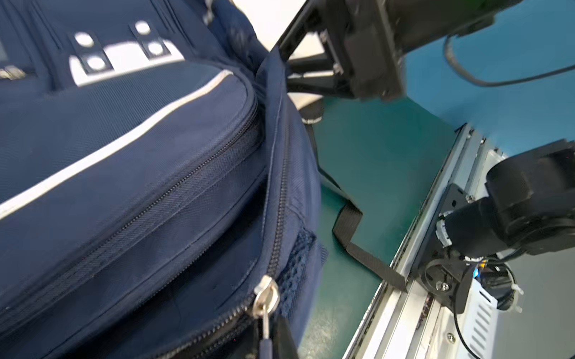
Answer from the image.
Give me the range from the camera to the point at (364,142). [centimeters]
37.1 centimetres
I wonder if the metal slider at pixel (266,297) is further away from the camera than the point at (148,296). (yes/no)
no
Could you estimate how far the point at (215,32) is from the camera (centimeters)?
26.4 centimetres
Quick check: how far is the metal slider at pixel (266,297) from the point at (215,32) (centimeters)?
27.5 centimetres
How do the point at (166,22) and the point at (280,225) compare, which is closer to the camera?
the point at (280,225)
Please tell me the depth of the point at (129,181) as seen from the camera. [centimeters]
11.9 centimetres
How far away does the point at (116,310) sit from the point where this was shot (centimeters)?
12.0 centimetres
